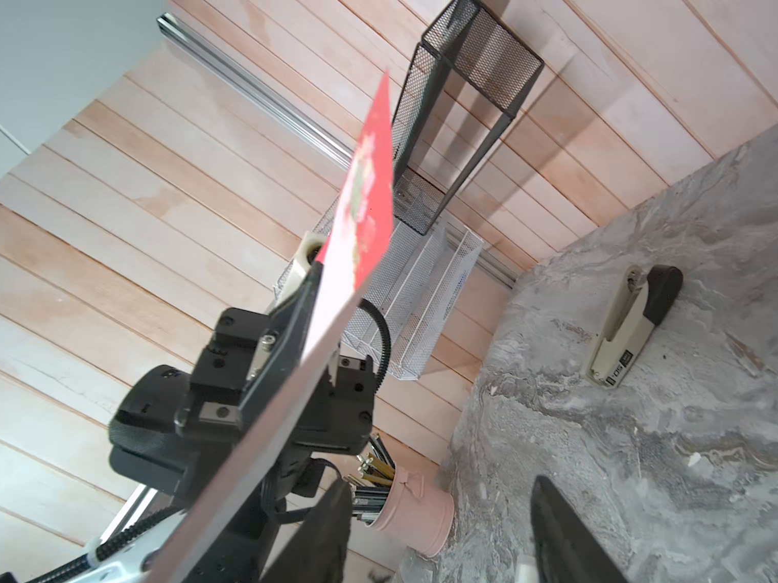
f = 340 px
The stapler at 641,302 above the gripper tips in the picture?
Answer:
Yes.
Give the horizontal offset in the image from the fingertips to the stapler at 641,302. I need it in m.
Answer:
Estimate: 0.24 m right.
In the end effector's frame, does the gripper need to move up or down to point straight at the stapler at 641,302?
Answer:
It's down.
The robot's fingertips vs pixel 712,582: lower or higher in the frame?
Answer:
In the frame, the robot's fingertips appear higher than pixel 712,582.
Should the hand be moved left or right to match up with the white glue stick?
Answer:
right
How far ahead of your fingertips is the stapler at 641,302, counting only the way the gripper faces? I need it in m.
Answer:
Roughly 0.28 m ahead of the tips.
